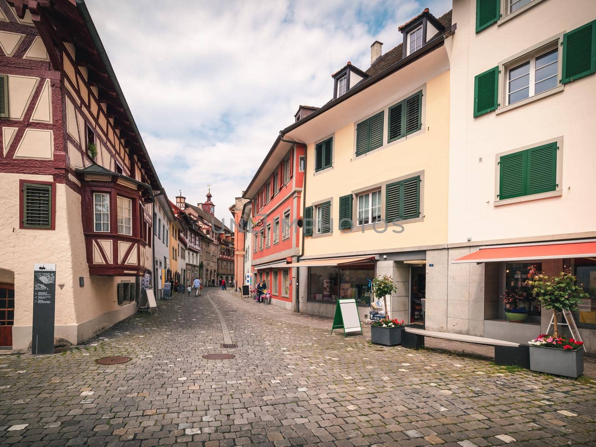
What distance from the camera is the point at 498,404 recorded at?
5582 mm

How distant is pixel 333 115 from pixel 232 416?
557 inches

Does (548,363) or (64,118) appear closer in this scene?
(548,363)

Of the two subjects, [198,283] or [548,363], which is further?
[198,283]

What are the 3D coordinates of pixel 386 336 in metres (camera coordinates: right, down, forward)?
(2.43, 3.08, 10.28)

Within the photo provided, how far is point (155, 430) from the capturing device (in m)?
4.74

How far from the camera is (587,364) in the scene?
7.96 meters

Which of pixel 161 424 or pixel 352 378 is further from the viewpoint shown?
pixel 352 378

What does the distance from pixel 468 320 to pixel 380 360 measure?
3.92 metres

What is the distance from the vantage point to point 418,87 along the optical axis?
1338 centimetres

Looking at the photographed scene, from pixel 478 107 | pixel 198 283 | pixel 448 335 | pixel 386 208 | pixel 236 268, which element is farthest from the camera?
pixel 236 268

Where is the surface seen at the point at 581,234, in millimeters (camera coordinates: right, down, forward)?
(6566, 246, 8619)

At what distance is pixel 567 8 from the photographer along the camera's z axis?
30.1 feet

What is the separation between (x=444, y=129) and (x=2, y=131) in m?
12.6

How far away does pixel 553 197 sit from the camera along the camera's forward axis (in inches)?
362

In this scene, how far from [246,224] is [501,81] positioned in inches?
1399

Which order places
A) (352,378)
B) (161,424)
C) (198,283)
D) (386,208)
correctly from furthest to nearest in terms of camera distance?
(198,283)
(386,208)
(352,378)
(161,424)

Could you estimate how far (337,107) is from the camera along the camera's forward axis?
53.4ft

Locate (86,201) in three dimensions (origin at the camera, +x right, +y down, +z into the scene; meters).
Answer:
(-6.27, -0.67, 11.40)

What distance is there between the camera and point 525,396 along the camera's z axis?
19.3ft

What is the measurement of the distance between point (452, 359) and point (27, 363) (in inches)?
371

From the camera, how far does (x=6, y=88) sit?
984cm

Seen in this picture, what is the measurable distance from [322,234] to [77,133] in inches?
430
